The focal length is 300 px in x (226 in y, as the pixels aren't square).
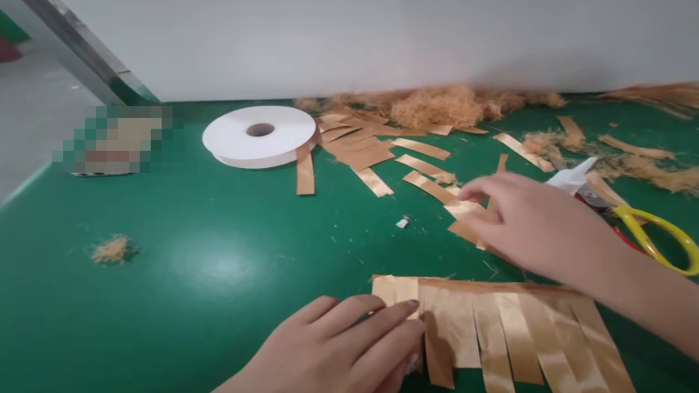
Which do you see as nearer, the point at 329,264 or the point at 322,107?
the point at 329,264

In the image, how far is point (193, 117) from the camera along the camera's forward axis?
43.0 cm

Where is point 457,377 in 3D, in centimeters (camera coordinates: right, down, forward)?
(7.9, 17.2, 21.3)

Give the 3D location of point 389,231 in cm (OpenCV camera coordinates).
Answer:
(4.2, 4.7, 30.5)

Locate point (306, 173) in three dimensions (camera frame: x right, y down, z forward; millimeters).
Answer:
(-52, -38, 373)

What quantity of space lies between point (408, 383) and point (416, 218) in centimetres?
17.9

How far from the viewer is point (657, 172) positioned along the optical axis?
32.3 cm

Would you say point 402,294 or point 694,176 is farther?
point 694,176

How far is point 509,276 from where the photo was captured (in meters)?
0.26

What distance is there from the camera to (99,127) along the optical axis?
443 millimetres

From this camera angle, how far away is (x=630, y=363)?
0.21 m

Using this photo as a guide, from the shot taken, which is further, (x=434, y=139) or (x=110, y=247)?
(x=434, y=139)

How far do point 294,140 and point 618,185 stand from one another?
0.40m

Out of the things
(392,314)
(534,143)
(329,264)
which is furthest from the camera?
(534,143)

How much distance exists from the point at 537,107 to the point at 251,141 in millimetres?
439

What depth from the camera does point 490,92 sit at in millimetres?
440

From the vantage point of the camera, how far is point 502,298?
0.816ft

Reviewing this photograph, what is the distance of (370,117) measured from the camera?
1.452 ft

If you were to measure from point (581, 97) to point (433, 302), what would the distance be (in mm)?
491

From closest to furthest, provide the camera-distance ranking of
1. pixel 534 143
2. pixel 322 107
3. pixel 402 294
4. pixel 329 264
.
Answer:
pixel 402 294 → pixel 329 264 → pixel 534 143 → pixel 322 107

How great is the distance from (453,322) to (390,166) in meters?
0.23

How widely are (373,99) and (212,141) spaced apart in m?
0.25

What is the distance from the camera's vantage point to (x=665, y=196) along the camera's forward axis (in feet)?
1.02
